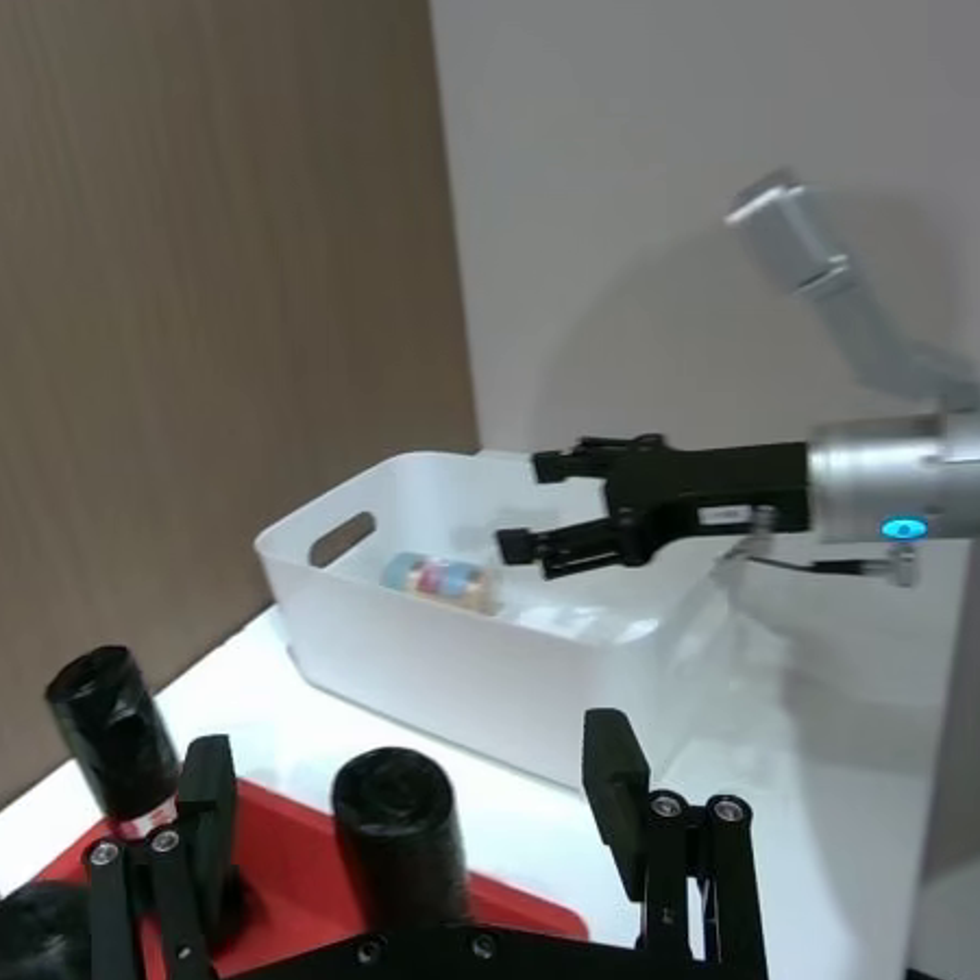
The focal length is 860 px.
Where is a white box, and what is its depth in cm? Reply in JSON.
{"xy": [532, 697], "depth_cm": 48.1}
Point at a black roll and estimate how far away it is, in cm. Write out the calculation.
Pixel: (393, 798)
Opposite edges: (341, 849), (459, 829)
Apparent size = √((459 − 341)² + (849 − 829)²) = 120 px
Physical size ≈ 4.0 cm
Distance from the camera = focal length × physical size ÷ apparent size = 860 × 4.0 ÷ 120 = 28.7 cm
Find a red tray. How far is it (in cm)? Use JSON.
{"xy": [305, 911], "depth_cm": 44.3}
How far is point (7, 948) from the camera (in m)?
0.25
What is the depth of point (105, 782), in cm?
38.2
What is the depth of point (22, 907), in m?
0.26
